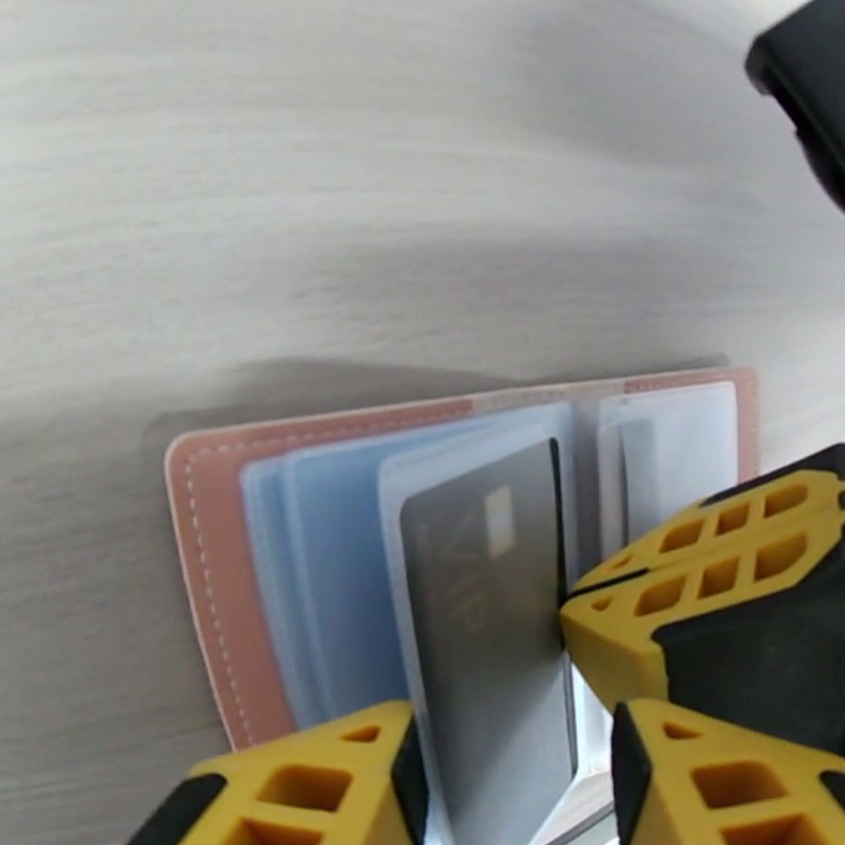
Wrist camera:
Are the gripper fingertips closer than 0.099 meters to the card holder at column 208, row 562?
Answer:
yes
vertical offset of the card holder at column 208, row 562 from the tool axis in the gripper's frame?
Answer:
0.024 meters up
